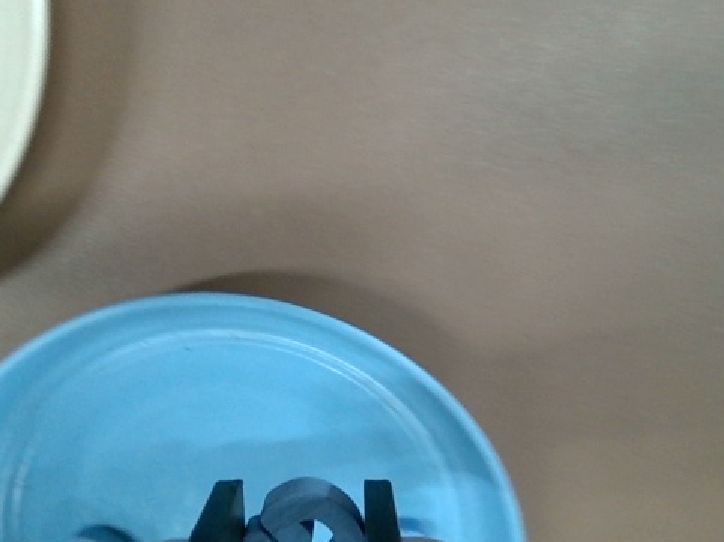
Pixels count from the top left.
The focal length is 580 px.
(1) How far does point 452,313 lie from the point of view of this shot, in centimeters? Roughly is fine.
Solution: ~20 centimeters
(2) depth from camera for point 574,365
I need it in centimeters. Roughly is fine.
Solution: ~20 centimeters
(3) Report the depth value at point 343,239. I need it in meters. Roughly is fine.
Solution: ~0.19 meters
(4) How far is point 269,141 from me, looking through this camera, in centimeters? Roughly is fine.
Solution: ~19 centimeters
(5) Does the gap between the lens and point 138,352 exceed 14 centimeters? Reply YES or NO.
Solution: YES
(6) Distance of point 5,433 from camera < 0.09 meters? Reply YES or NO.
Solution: NO
